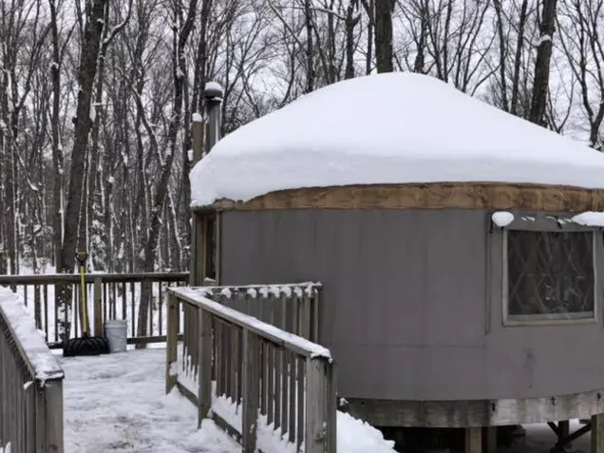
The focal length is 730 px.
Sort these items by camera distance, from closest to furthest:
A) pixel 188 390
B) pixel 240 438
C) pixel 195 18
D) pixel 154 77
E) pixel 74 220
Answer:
pixel 240 438 → pixel 188 390 → pixel 74 220 → pixel 195 18 → pixel 154 77

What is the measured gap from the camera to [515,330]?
5.86m

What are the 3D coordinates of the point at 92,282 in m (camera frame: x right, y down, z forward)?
(-2.39, 0.65, 8.57)

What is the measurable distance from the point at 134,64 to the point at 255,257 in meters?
14.3

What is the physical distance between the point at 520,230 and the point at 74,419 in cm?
371

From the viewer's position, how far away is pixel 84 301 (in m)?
8.17

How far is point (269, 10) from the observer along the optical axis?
2173 cm

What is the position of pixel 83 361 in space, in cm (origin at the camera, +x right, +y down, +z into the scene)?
(-223, 138, 758)

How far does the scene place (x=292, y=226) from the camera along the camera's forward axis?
20.2 feet

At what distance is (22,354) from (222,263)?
326 centimetres

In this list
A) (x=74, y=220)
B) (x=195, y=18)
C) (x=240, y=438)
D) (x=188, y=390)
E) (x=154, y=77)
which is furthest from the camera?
(x=154, y=77)

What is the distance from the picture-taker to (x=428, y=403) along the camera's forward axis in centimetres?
584

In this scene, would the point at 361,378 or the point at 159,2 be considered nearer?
the point at 361,378

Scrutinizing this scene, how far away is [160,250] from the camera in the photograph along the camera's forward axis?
97.9 ft

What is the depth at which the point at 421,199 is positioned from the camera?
5823 millimetres

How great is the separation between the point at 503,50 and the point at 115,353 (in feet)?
53.1

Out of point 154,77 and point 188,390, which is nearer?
point 188,390

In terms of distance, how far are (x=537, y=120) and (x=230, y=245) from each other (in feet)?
24.3

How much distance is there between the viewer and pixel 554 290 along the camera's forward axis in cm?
608

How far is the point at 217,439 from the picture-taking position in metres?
4.60

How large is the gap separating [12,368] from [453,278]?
328 centimetres

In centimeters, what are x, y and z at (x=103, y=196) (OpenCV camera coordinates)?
(-685, -103, 2612)
